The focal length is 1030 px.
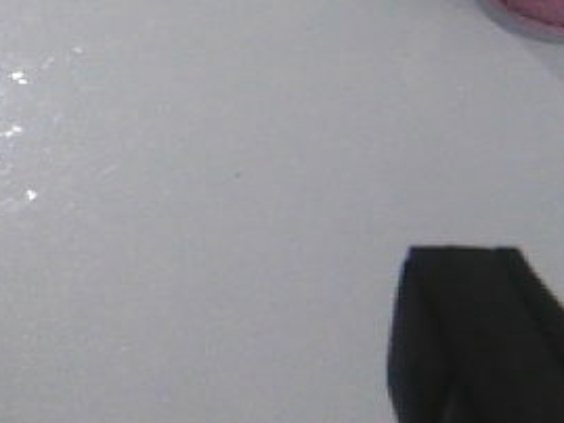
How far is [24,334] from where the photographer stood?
34.0 cm

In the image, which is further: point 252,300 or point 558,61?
point 558,61

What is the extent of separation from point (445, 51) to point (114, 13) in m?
0.128

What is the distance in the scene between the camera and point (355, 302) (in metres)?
0.355

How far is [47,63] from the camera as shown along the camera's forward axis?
37.9 centimetres

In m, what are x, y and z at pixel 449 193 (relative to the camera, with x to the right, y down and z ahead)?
(0.059, -0.007, 0.374)

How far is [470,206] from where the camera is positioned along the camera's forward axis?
0.373 m

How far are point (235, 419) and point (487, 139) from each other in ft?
0.447

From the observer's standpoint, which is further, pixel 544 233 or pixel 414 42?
pixel 414 42

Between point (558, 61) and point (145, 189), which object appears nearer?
point (145, 189)

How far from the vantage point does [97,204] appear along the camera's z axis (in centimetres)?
36.0

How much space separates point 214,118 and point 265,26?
4.5 centimetres

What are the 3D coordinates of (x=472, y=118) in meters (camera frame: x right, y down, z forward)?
(0.070, -0.035, 0.386)

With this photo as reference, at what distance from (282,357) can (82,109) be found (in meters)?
0.114

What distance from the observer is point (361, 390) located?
13.55 inches

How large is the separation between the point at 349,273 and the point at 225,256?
0.138 ft

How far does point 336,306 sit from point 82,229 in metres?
0.090

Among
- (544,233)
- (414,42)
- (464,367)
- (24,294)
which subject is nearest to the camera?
(464,367)

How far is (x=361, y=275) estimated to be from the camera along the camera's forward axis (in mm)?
359

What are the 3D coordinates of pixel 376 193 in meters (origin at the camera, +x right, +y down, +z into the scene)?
(0.033, -0.007, 0.371)

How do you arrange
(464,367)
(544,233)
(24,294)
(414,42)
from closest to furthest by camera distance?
(464,367), (24,294), (544,233), (414,42)

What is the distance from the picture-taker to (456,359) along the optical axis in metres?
0.096

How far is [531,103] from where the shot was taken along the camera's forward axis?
39.1cm
